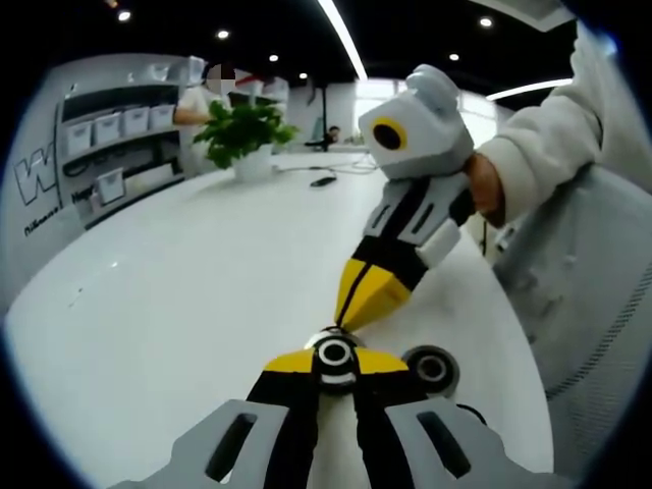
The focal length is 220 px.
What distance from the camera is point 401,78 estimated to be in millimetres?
3675

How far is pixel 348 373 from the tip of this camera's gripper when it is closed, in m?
0.015

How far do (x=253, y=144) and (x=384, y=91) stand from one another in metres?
4.953

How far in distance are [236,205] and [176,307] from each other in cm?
33.1

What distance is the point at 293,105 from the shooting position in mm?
4257

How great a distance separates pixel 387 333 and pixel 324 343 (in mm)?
57

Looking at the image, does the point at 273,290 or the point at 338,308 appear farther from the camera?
the point at 273,290

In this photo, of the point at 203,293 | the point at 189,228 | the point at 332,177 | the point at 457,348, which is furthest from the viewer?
the point at 332,177

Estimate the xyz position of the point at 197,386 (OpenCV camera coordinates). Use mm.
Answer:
(-94, 95, 107)

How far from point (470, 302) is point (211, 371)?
0.770ft

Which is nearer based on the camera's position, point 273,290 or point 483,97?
point 273,290

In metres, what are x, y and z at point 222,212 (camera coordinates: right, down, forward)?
(-0.233, -0.081, 0.416)

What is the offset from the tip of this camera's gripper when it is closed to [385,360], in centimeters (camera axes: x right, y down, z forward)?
(2.2, -0.6, -2.3)

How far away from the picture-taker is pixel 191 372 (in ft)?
0.381

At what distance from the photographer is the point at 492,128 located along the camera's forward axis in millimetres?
3589

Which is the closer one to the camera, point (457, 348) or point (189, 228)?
point (457, 348)

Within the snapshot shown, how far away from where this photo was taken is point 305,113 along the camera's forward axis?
4317 mm

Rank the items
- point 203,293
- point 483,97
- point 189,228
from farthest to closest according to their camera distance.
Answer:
point 483,97, point 189,228, point 203,293

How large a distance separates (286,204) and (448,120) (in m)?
0.377

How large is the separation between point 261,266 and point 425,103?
22.4cm

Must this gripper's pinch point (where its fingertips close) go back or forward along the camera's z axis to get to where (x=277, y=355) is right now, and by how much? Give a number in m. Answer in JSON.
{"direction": "forward", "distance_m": 0.024}

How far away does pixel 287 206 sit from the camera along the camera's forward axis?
43.0 cm

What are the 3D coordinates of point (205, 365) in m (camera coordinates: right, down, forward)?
(-0.094, 0.086, 0.124)

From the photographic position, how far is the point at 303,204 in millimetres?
434

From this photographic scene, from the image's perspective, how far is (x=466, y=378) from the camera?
0.111 meters

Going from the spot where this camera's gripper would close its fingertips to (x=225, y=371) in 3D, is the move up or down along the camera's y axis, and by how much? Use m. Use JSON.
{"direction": "down", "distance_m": 0.028}

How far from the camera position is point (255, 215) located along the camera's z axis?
1.270 feet
